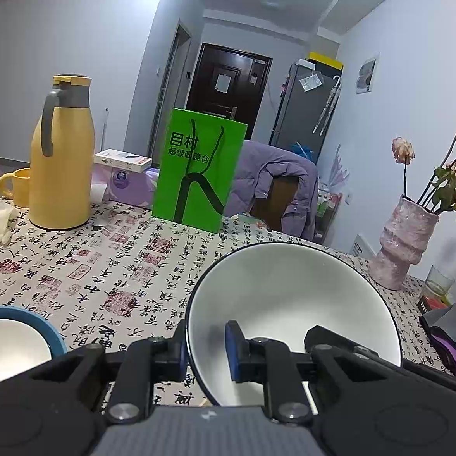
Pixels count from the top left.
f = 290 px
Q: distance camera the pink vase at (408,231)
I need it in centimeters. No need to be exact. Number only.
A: 62
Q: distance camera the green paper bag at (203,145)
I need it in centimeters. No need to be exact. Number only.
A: 64
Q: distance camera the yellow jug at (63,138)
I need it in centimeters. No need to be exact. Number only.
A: 47
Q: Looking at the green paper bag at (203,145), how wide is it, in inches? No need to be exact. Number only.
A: 7
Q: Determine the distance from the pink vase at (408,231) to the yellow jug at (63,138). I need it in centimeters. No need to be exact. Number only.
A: 82
